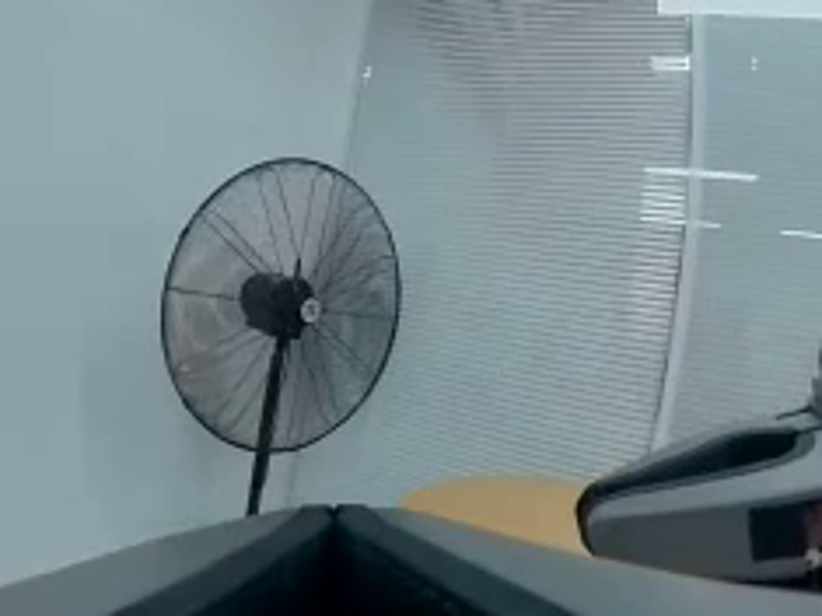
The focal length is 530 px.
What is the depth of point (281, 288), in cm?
145.4
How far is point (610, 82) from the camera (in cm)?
149.0
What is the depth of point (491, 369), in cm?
156.8
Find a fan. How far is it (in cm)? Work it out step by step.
Position in the image: (281, 295)
Edges: (187, 400), (375, 212)
Apparent span = √((375 - 187)² + (400 - 212)²) = 266 px
Physical span ≈ 74.2 cm
Depth = focal length · physical span / apparent span = 530 · 74.2 / 266 = 147.8 cm
